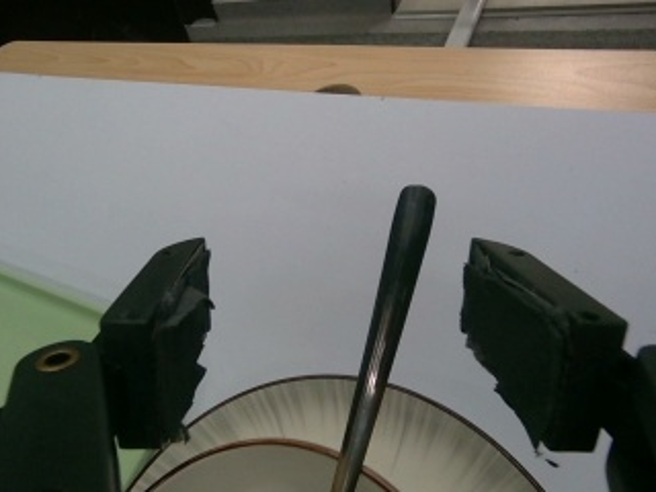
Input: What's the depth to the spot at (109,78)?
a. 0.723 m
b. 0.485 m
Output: b. 0.485 m
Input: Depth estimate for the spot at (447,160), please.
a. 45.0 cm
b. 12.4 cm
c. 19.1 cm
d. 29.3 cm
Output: d. 29.3 cm
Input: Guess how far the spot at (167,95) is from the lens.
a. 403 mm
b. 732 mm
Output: a. 403 mm
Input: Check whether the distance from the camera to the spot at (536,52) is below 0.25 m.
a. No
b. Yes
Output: a. No
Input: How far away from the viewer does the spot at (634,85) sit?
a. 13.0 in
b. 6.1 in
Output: a. 13.0 in
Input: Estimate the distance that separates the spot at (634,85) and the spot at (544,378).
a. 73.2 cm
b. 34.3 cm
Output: b. 34.3 cm
